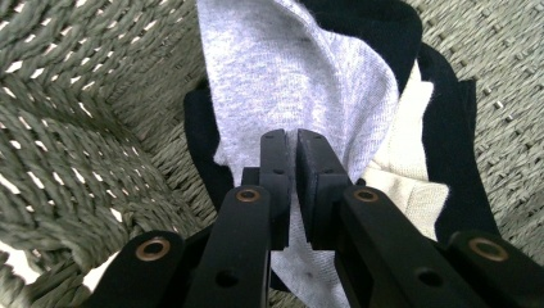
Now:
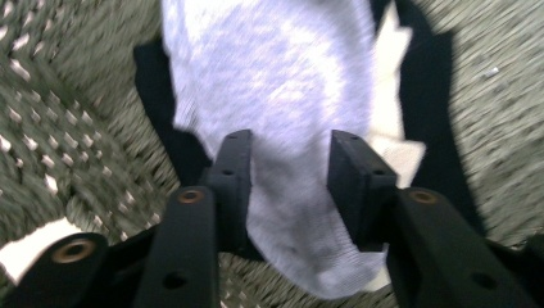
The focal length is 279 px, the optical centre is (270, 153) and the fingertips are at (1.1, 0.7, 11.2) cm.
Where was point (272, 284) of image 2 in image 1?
out of view
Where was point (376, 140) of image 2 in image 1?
[399, 180]
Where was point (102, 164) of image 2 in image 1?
[150, 197]
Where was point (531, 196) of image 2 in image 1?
out of view
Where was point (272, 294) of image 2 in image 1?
out of view
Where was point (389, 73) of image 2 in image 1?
[413, 121]
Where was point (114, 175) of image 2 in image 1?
[160, 206]
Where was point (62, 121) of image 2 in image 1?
[117, 156]
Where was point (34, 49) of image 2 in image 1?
[96, 93]
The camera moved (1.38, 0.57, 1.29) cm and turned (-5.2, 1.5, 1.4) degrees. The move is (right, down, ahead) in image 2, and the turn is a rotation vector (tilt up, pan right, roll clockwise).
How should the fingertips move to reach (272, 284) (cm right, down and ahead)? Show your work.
In image 1: out of view, so can't triangulate
Estimated depth ~ 16.7 cm
Right of the camera = (x - centre x) * depth / focal length = (272 - 270) * 16.7 / 279 = 0.1 cm
Down from the camera = (y - centre y) * depth / focal length = (284 - 153) * 16.7 / 279 = 7.8 cm
From the fingertips = (right, down, depth) - fingertips = (0.1, 7.8, 16.7) - (1.1, 0.7, 11.2) = (-1.0, 7.1, 5.5) cm
Between the fingers? no
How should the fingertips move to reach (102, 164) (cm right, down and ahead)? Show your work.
In image 1: (150, 197)
Lens distortion: small
Without the rotation = (150, 197) rotated by (5.2, -1.5, -1.4) degrees = (143, 175)
Shift in x = 143 - 102 = 41 px
Pixels from centre = 143 - 270 = -127 px
Depth = (focal length * move right - pixels from centre * move ahead) / shift = (279 * 1.38 - (-127) * 1.29) / 41 = (385.02 - (-163.83)) / 41 = 548.85 / 41 = 13.4 cm
Right of the camera = (x - centre x) * depth / focal length = (102 - 270) * 13.4 / 279 = -8.1 cm
Down from the camera = (y - centre y) * depth / focal length = (164 - 153) * 13.4 / 279 = 0.5 cm
From the fingertips = (right, down, depth) - fingertips = (-8.1, 0.5, 13.4) - (1.1, 0.7, 11.2) = (-9.2, -0.2, 2.2) cm
Between the fingers? no
